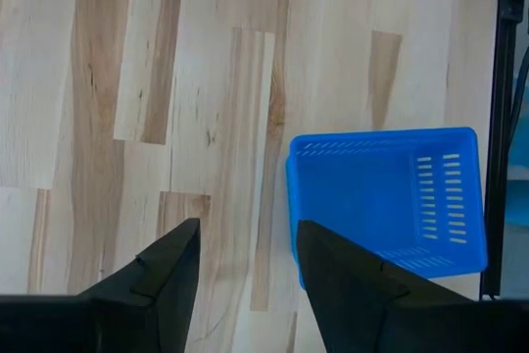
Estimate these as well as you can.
Q: lateral offset of the blue basket at x=385, y=184 from the end effector's fingertips. Measure in mm. Roughly is fine. Answer in JSON. Count left as positive. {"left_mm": -140}
How far should I advance the hand so its fingertips are level with the blue basket at x=385, y=184 in mm? Roughly is fine. Answer in JSON. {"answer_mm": 183}
